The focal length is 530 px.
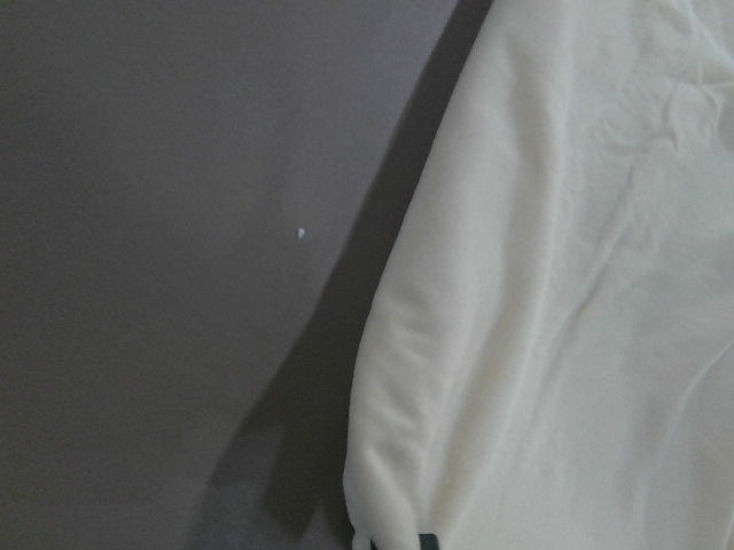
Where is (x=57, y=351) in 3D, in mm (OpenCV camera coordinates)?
(-79, 19, 136)

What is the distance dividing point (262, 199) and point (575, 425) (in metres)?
0.150

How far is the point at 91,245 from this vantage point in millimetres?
137

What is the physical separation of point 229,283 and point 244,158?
0.119 ft

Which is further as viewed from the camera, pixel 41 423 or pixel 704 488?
pixel 704 488

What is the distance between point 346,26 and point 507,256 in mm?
88

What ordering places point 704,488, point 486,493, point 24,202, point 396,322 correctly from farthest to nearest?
point 704,488 > point 486,493 > point 396,322 > point 24,202

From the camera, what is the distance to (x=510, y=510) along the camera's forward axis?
19.6cm

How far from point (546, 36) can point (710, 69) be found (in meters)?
0.094

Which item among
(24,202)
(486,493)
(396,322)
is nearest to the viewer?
(24,202)

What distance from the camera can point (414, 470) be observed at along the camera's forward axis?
147 millimetres

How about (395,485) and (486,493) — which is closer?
(395,485)

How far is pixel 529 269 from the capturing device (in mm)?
180

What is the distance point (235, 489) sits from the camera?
159mm

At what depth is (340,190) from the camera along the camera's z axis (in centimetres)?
16.6

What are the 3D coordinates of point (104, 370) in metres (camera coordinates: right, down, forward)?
(-0.070, 0.025, 0.141)

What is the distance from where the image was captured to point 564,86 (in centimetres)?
18.6

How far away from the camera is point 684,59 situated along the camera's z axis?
0.215 metres

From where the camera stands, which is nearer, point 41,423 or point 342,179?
point 41,423

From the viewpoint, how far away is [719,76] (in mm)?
225

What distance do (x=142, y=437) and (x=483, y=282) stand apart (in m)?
0.110

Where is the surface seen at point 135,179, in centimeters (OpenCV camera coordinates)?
(-6.1, -2.6, 14.1)

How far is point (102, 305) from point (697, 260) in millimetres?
233
